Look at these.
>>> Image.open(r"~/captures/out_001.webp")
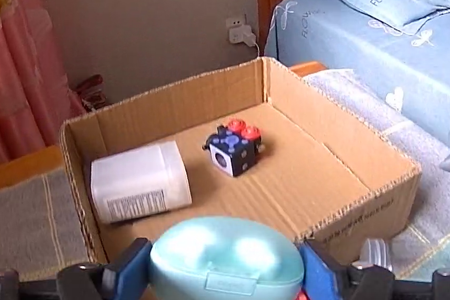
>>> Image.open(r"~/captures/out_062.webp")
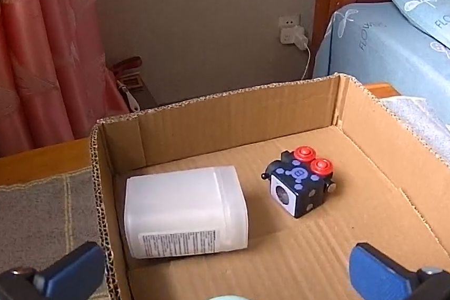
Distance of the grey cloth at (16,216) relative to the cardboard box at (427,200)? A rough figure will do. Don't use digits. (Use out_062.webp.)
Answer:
thirty-six centimetres
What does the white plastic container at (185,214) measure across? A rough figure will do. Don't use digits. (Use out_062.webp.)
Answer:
eight centimetres
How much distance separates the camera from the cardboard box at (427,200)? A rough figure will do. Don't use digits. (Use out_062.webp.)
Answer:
twenty-nine centimetres
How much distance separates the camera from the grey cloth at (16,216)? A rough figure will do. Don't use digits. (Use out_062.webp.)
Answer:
thirty-two centimetres
